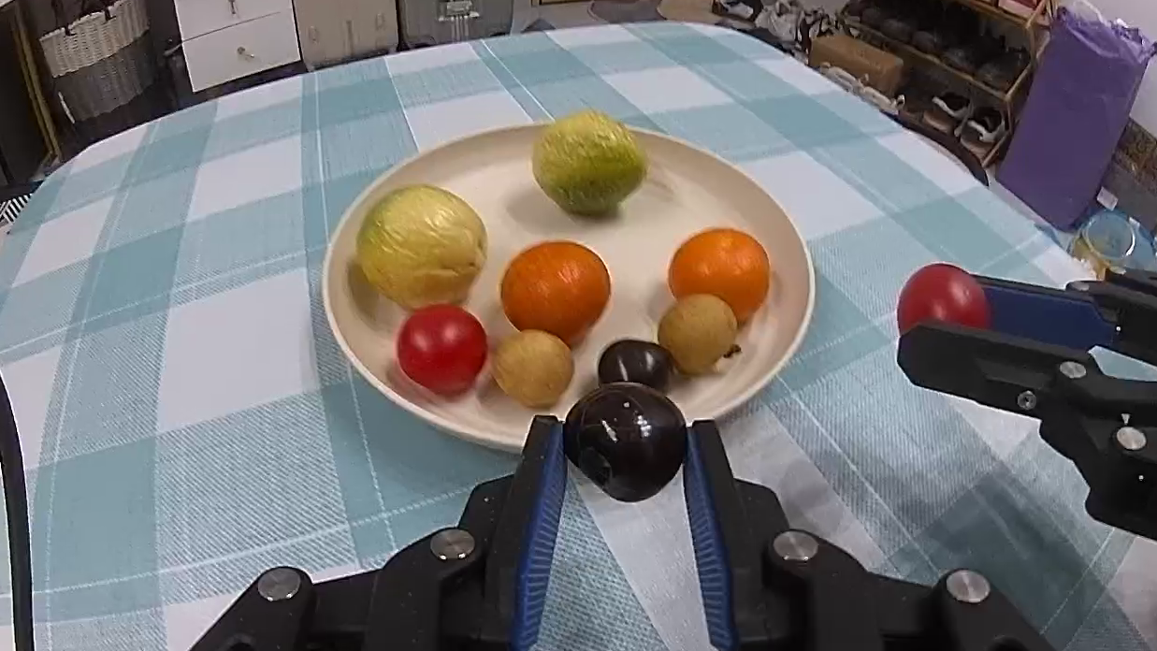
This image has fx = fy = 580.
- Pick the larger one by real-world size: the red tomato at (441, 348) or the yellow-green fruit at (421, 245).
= yellow-green fruit
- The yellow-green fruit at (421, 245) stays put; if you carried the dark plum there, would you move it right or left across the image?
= left
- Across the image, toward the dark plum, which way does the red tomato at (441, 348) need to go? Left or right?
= right
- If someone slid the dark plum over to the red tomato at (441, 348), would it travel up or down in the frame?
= up
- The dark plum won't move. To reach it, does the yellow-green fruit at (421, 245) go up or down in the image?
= down
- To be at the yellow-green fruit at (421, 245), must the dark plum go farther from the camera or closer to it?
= farther
